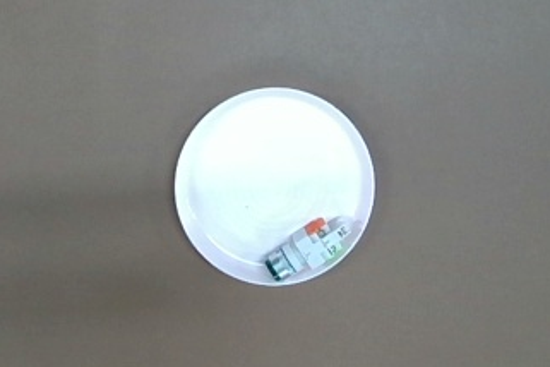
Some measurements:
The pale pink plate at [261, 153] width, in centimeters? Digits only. 18.5
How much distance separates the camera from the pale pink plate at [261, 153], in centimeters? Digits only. 62.2
